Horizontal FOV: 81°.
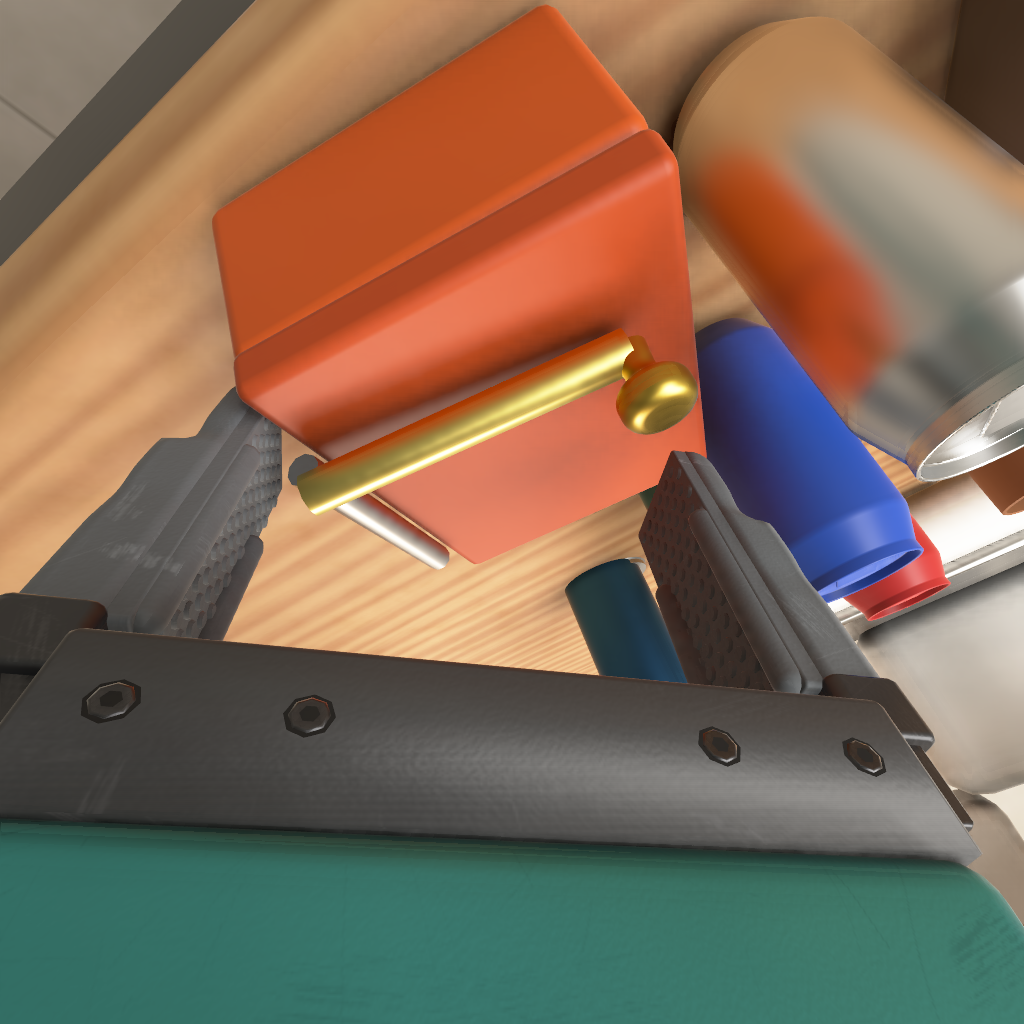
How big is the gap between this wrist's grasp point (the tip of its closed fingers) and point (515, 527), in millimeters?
50

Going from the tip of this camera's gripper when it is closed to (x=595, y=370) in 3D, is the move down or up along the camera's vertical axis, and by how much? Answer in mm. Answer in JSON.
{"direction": "up", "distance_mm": 18}

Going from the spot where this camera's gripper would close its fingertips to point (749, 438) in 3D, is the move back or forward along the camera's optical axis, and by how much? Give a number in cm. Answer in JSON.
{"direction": "forward", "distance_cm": 6.1}

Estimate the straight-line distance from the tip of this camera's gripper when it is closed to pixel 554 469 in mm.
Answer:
29

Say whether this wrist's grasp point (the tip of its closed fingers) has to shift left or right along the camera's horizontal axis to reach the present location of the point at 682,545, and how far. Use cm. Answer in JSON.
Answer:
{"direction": "right", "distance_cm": 4.8}

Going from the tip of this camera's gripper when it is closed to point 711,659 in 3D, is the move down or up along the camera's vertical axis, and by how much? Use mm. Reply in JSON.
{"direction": "down", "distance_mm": 41}

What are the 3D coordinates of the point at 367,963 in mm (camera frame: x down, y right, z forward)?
(32, -10, 42)

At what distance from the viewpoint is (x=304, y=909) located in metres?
0.044

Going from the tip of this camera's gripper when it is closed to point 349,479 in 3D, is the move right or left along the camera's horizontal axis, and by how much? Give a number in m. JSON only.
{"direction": "left", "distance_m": 0.025}

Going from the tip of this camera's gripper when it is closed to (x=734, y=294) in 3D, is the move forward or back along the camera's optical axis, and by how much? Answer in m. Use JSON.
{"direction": "forward", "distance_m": 0.076}

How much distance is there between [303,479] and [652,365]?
7.5 cm

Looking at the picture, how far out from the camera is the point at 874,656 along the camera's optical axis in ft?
2.411

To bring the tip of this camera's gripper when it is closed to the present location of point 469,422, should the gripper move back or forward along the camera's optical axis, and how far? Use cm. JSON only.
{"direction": "back", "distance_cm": 2.9}

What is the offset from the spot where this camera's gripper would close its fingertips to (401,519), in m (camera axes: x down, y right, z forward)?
(0.013, -0.022, 0.015)

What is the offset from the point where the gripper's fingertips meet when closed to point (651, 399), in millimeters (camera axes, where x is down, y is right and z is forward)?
(-10, 35, -40)

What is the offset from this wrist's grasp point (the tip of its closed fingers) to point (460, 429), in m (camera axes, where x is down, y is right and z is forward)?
(-0.006, -0.002, -0.029)

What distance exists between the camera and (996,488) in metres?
0.404

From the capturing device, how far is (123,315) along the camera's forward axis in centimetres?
15.5
